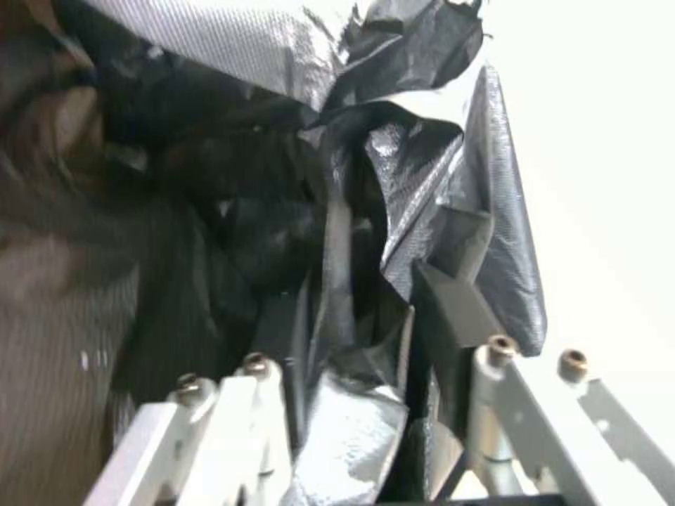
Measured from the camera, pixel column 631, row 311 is 25.6 centimetres away.
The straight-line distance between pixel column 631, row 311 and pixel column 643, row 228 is 4.7 centimetres.
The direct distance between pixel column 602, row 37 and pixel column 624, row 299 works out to 14.9 centimetres.
